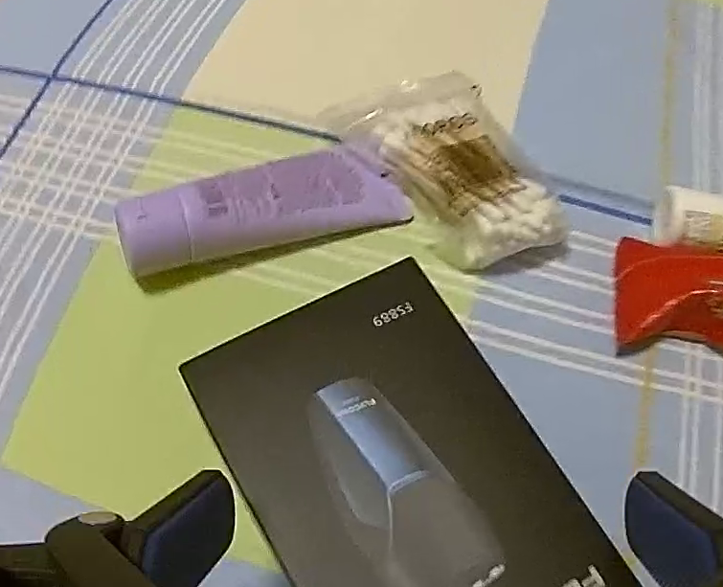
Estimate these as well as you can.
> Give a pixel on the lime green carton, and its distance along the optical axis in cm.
This image doesn't seem to have a lime green carton in it.
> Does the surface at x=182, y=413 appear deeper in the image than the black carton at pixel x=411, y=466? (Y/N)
Y
